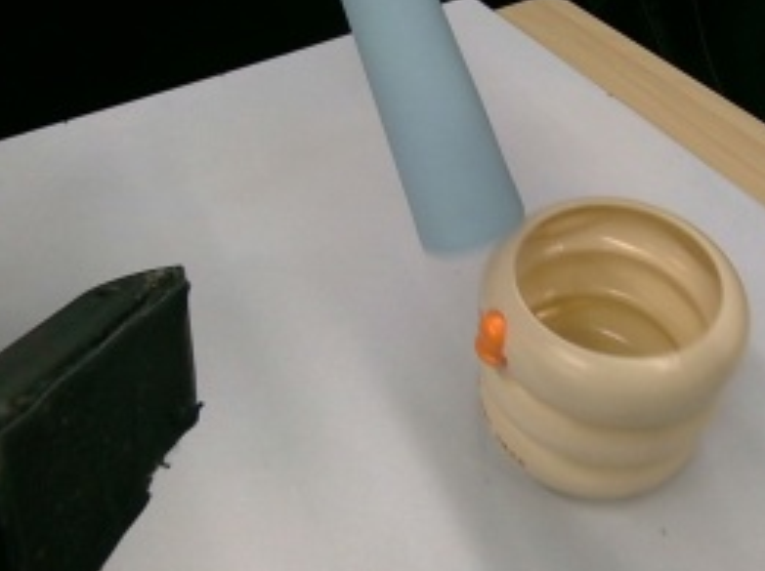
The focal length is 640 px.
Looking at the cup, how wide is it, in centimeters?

9.1 centimeters

